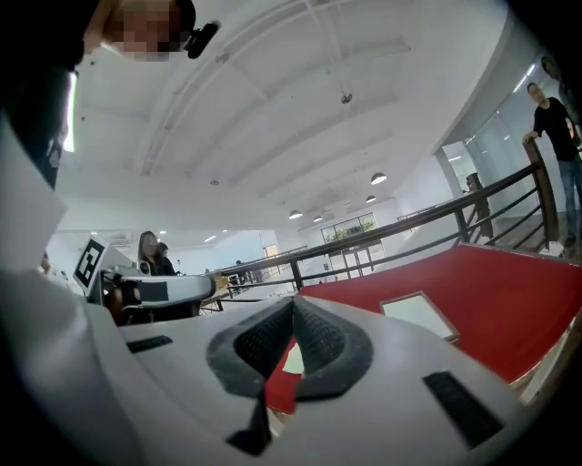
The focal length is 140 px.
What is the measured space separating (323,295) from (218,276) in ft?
4.758

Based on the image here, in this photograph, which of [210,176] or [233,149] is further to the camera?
[210,176]

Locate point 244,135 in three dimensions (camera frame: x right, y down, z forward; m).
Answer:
(-1.100, -2.145, 2.703)

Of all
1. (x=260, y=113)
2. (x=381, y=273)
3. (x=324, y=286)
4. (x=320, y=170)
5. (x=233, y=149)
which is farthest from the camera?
(x=320, y=170)

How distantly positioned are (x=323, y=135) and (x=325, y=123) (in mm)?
383

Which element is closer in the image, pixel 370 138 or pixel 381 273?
pixel 381 273

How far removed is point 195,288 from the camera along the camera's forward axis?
0.374 feet

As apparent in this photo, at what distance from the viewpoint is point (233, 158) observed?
328.5cm

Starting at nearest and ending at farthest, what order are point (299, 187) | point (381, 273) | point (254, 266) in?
1. point (381, 273)
2. point (254, 266)
3. point (299, 187)

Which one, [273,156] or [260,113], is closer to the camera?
[260,113]

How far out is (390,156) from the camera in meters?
4.396

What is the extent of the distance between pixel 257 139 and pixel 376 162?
191.07 inches

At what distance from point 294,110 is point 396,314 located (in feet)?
11.574

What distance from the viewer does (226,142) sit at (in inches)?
107.22

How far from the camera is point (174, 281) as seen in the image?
0.106 m

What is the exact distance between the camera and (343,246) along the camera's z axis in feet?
3.339

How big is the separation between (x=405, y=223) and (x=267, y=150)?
3.642 meters

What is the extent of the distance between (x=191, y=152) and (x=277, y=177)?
2864 mm

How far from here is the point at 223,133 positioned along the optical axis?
245.5 cm

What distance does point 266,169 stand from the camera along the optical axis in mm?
4155

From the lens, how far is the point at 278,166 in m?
4.130

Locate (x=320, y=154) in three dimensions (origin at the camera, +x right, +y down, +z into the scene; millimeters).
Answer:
(924, -2364, 4016)

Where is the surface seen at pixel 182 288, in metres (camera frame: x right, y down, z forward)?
(-0.108, 0.060, 0.106)
